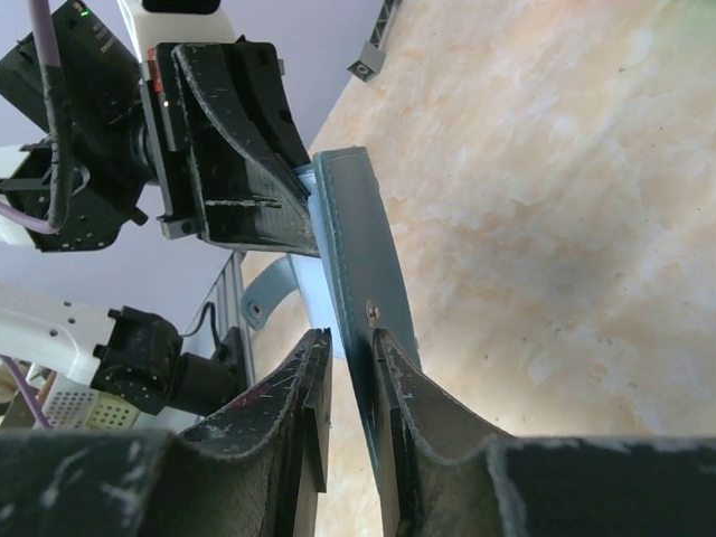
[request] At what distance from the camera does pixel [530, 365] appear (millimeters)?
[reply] ~244 millimeters.
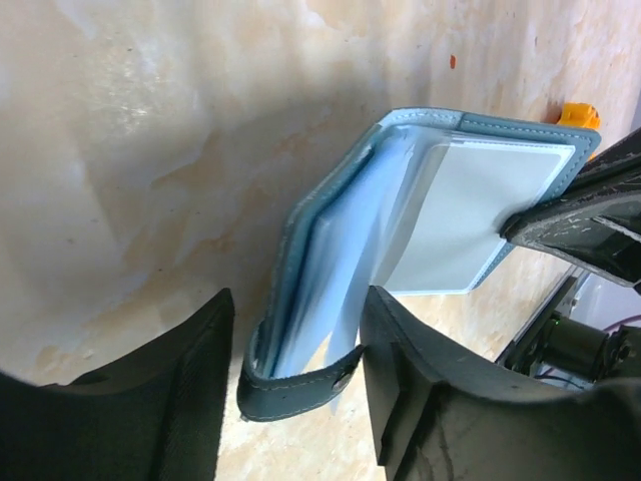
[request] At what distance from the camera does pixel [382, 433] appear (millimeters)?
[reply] ~112 millimeters.
